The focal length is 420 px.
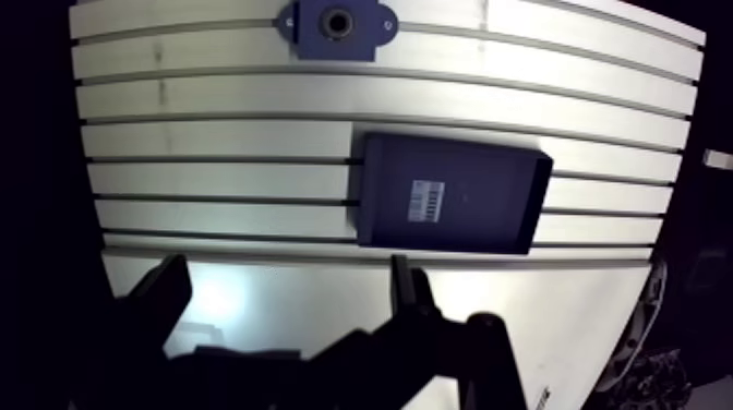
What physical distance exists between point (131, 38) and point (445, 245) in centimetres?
43.5

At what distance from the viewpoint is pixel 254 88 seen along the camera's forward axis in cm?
41.6

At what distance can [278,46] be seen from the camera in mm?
397

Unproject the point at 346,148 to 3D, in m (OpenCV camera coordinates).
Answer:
(-0.017, -0.073, 0.449)

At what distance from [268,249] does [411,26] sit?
306mm

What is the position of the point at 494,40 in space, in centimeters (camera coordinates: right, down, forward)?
(14.0, -18.5, 39.8)

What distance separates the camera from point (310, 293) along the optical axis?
20.51 inches

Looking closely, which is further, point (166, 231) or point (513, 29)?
point (166, 231)

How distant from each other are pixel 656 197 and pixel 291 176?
0.494m

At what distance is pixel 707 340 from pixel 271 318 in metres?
2.970

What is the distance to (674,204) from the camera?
157.3 cm

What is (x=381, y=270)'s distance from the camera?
50.8cm

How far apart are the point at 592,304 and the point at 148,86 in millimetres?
660

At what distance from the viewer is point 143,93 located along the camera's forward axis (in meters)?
0.410

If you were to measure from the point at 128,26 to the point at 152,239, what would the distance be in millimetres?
267

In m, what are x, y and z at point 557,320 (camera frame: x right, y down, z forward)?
(0.289, 0.153, 0.556)

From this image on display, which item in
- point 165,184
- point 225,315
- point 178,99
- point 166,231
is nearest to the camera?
point 178,99

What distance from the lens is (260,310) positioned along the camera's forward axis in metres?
0.530

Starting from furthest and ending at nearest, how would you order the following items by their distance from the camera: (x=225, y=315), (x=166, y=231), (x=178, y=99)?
(x=225, y=315) > (x=166, y=231) > (x=178, y=99)

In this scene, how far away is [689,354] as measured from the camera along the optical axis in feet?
6.735

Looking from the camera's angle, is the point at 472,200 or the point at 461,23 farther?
the point at 472,200

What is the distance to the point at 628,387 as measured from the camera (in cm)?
189.5

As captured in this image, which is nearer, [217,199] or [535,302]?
[217,199]
